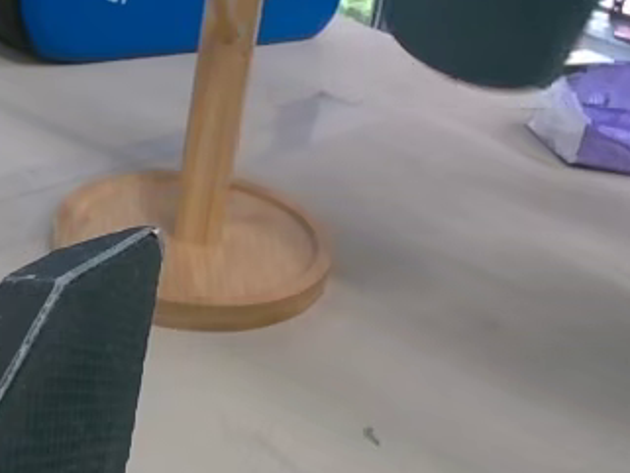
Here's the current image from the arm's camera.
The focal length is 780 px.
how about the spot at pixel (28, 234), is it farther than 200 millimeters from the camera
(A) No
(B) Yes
(B)

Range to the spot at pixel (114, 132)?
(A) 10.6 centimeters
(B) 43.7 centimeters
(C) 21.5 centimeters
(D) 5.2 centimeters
(B)

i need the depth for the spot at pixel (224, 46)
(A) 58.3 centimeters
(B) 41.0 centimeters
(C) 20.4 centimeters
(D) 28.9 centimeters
(D)

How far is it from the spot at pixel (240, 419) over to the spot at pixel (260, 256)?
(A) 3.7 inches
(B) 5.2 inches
(A)

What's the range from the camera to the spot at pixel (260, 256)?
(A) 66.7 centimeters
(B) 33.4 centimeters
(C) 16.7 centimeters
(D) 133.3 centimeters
(B)

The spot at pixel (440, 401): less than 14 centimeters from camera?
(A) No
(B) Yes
(A)

